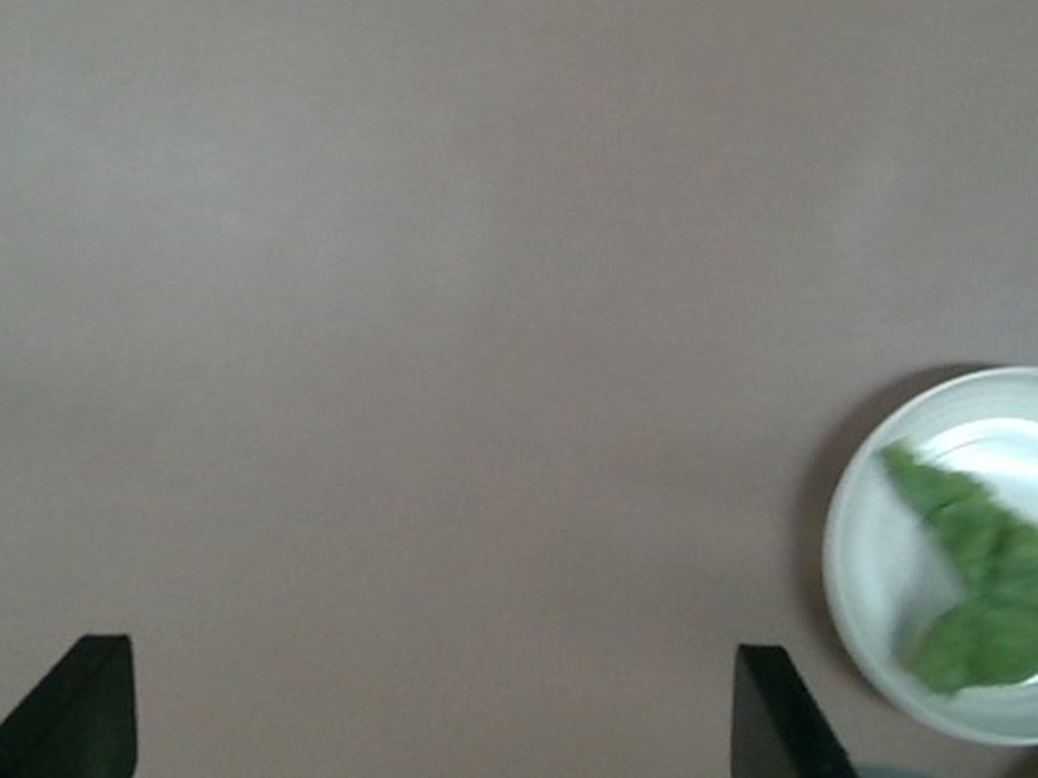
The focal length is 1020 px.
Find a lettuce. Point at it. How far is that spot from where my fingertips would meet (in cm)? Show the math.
Where the fingertips would meet: pixel (435, 693), depth ≈ 16.4 cm
Lettuce: pixel (986, 574), depth ≈ 53.3 cm
Forward = object depth - fingertip depth = 53.3 - 16.4 = 36.9 cm
Right of the fingertips ≈ 26.7 cm
Down from the fingertips ≈ 7.8 cm
Total distance = √(forward² + right² + down²) = √(36.9² + 26.7² + 7.8²) = 46.2 cm
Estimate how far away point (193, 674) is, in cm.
56.6
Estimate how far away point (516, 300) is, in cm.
56.3
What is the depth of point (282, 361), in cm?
56.7
